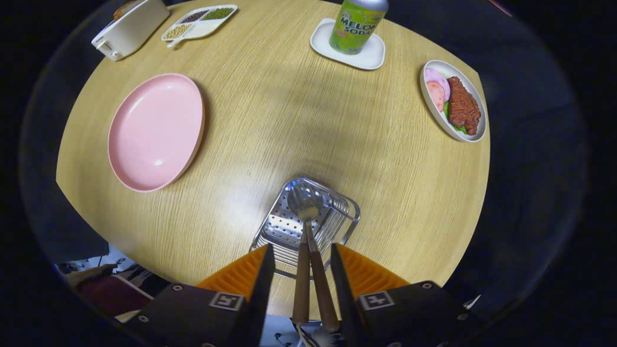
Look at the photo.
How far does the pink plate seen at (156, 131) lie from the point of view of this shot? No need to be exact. The camera is 23 cm from the pink plate seen at (156, 131).
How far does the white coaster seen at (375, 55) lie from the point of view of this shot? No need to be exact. The camera is 27 cm from the white coaster seen at (375, 55).
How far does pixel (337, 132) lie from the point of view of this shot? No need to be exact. The camera is 26 cm from pixel (337, 132).
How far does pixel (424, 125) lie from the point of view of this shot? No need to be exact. The camera is 28 cm from pixel (424, 125).
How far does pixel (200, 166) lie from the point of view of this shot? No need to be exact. The camera is 24 cm from pixel (200, 166).
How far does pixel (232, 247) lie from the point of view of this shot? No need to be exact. The camera is 24 cm from pixel (232, 247).
